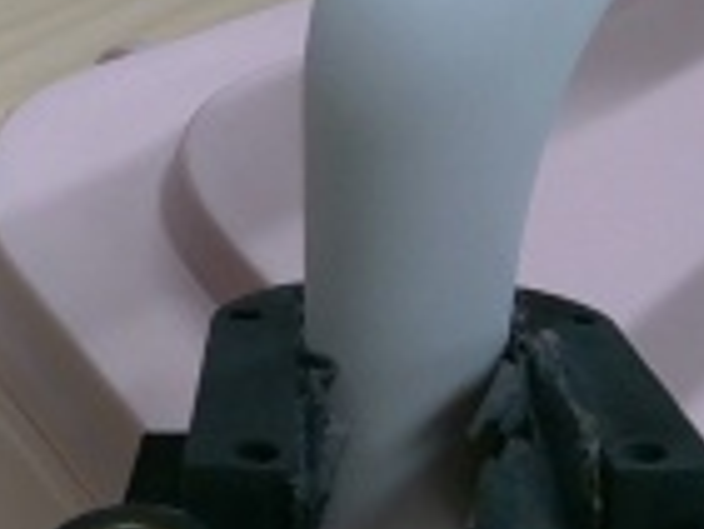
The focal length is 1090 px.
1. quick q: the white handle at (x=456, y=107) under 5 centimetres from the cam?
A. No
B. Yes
A
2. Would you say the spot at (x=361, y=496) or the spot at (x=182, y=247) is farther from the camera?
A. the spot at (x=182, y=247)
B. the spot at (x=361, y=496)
A
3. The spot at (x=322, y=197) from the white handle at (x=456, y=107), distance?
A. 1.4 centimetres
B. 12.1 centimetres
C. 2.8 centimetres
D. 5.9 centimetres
A
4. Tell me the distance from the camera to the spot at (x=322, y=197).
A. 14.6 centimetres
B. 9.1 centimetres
B
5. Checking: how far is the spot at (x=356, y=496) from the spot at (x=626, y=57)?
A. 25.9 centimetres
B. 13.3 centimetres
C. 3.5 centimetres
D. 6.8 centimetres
B
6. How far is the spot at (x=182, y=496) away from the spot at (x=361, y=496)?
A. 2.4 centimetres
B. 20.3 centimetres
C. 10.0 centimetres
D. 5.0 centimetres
A
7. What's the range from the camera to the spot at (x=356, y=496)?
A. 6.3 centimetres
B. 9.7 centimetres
B
